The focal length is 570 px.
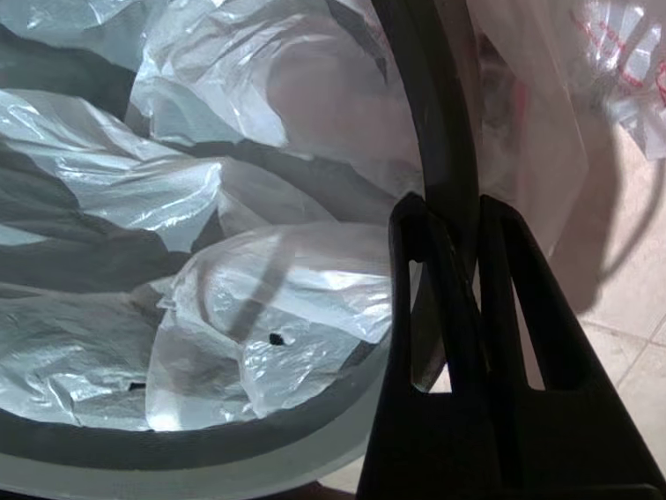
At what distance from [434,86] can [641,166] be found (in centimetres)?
36.2

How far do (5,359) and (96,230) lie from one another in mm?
52

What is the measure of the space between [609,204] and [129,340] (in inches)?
14.03

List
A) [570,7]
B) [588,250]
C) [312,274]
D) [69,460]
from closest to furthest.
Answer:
[312,274] < [69,460] < [570,7] < [588,250]

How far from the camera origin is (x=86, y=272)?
22.4 cm

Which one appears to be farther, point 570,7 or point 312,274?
point 570,7

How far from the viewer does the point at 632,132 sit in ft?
1.11

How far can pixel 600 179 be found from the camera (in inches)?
16.03

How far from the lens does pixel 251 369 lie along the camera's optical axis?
0.18 metres

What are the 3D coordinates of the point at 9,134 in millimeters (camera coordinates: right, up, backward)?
(-116, 42, -225)

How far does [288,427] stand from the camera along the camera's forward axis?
181 millimetres

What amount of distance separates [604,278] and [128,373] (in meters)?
0.39

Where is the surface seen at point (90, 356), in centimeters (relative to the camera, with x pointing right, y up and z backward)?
(-8.2, -3.7, -21.3)

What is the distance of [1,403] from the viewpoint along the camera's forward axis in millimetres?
210

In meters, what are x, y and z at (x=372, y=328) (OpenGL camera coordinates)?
(0.011, -0.022, -0.160)

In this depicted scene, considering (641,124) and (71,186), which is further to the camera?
(641,124)

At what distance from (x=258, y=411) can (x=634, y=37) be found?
27.8 centimetres

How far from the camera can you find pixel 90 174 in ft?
0.75

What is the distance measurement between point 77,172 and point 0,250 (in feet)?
0.12

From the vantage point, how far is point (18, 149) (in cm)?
22.7

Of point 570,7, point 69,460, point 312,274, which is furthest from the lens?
point 570,7

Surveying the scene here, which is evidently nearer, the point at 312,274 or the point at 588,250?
the point at 312,274

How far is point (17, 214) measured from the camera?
0.23 metres
